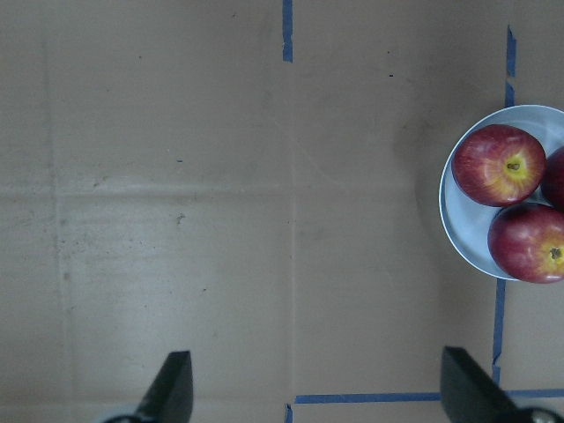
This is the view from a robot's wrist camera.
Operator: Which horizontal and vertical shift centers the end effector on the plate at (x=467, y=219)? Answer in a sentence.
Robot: Correction is 18.1 centimetres to the right and 2.2 centimetres up.
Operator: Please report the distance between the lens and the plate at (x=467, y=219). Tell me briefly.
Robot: Roughly 43.5 centimetres.
